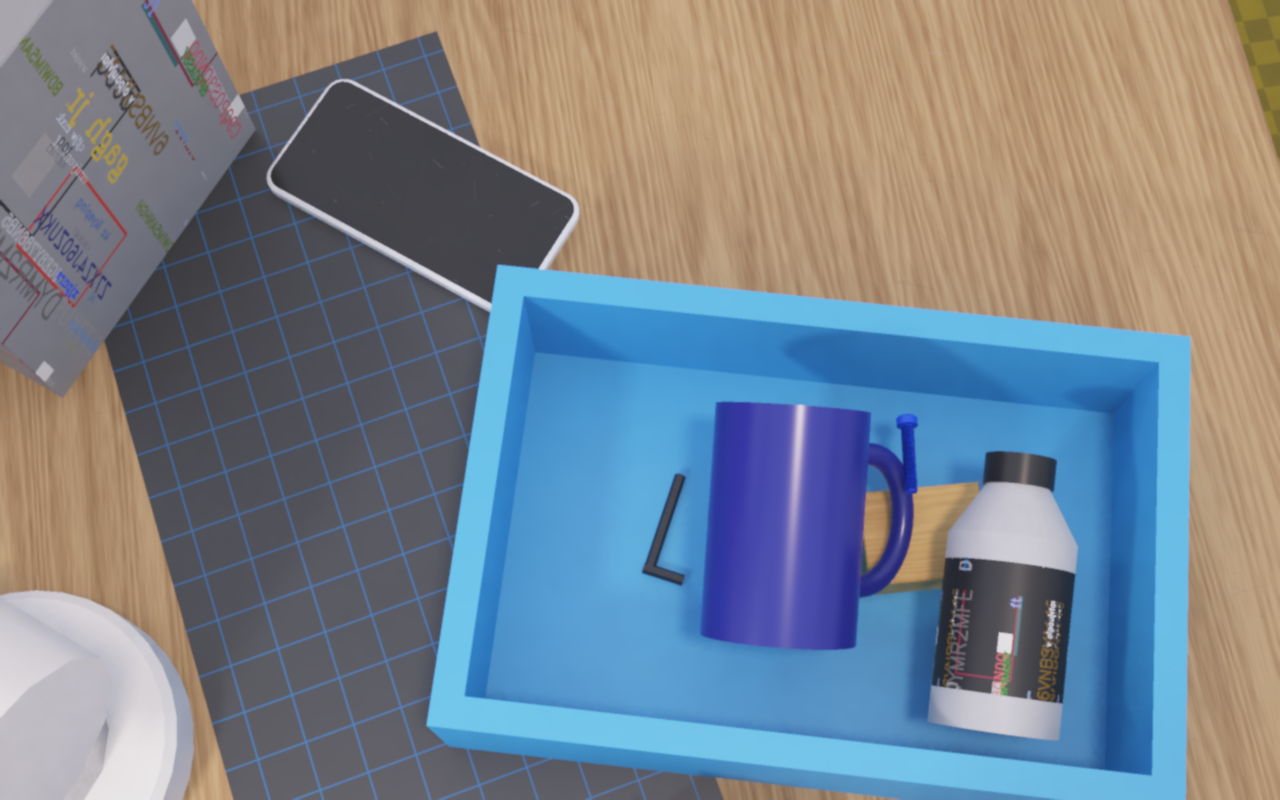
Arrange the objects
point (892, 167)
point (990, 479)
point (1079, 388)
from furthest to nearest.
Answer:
point (892, 167) → point (1079, 388) → point (990, 479)

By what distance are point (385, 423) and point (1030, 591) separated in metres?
0.305

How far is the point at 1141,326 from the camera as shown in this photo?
30.69 inches

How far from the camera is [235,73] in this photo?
82.7 centimetres

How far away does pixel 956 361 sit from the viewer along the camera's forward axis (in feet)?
2.366

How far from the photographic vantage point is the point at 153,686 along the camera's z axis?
695 millimetres

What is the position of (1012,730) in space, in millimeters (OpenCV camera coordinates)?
(149, 133, 653)

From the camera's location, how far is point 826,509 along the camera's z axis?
0.652 meters

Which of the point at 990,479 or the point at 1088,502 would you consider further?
the point at 1088,502

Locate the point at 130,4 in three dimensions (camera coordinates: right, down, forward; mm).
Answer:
(-207, -161, 662)

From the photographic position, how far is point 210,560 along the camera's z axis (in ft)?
2.452

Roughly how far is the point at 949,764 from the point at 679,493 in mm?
180

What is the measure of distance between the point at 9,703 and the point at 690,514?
319 millimetres

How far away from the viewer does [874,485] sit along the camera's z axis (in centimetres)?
75.3

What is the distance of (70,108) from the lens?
0.660 m

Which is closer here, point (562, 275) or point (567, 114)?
point (562, 275)

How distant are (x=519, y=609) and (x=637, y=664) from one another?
59mm
